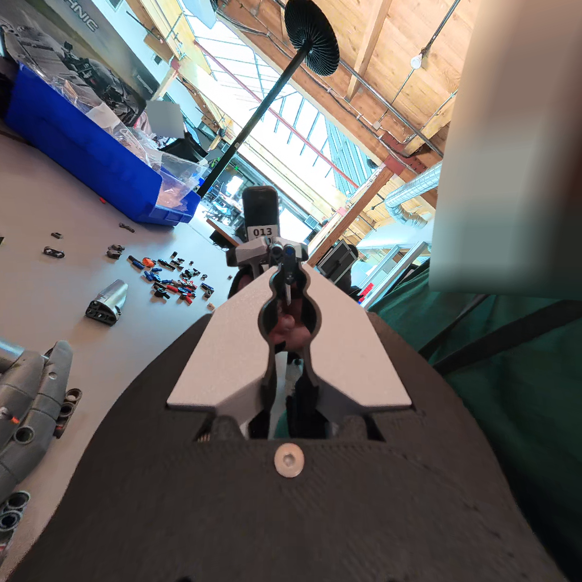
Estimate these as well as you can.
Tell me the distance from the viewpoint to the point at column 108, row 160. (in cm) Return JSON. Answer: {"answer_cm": 43.5}
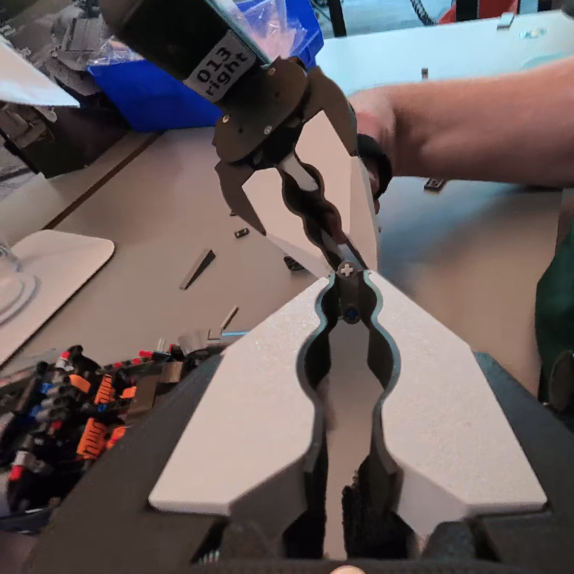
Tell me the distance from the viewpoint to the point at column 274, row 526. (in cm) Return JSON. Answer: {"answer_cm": 6.9}
